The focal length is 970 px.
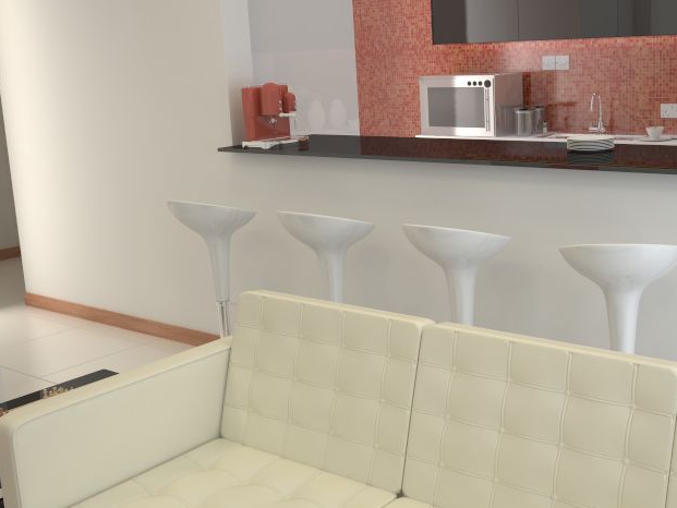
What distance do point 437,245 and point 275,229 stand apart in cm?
161

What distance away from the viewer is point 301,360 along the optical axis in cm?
308

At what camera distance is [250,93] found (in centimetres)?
506

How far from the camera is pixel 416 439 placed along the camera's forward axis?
2.75m

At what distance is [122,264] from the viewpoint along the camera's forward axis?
20.4 feet

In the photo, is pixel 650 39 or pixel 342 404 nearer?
pixel 342 404

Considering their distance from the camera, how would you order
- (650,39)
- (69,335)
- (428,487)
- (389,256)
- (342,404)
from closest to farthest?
1. (428,487)
2. (342,404)
3. (389,256)
4. (69,335)
5. (650,39)

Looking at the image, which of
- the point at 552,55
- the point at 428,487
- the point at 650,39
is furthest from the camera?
the point at 552,55

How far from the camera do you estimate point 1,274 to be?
8.19 metres

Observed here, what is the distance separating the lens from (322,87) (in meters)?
6.02

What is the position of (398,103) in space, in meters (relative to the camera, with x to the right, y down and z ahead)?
(0.53, -1.32, 8.43)

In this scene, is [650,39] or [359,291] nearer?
[359,291]

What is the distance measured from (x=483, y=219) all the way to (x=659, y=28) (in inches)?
114

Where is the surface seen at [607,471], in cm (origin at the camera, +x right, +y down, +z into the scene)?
(67, 54, 236)

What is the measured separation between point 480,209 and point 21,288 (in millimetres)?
4575

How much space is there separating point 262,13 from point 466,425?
11.7 feet

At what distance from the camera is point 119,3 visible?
5.72 metres

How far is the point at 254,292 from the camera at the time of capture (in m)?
3.26

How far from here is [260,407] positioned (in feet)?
10.5

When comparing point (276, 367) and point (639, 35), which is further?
point (639, 35)

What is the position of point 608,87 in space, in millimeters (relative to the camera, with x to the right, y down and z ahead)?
(2015, -1241, 7047)

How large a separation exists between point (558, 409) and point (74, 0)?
15.1ft

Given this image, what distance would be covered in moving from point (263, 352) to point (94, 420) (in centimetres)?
57
